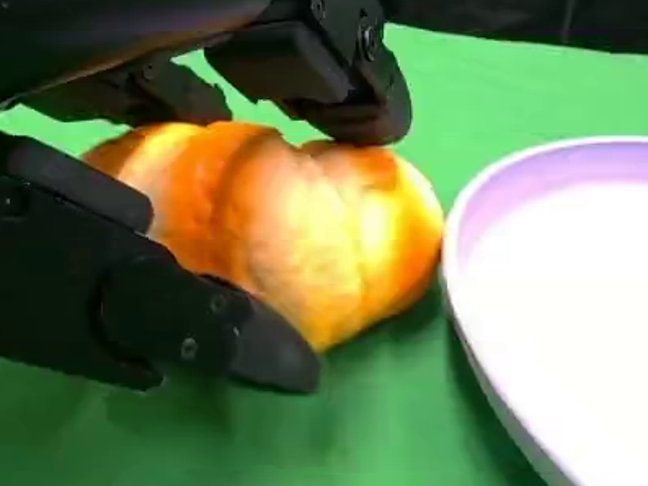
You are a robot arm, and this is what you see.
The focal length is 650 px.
[request] How far from the camera would you say point (524, 266) is?
[reply] 8 in
[request] Is it point (245, 212) or point (177, 377) that's closer to the camera?
[reply] Point (245, 212)
[request] Let me know whether point (405, 194) is farther from the camera than 9 in. (Y/N)
[reply] N
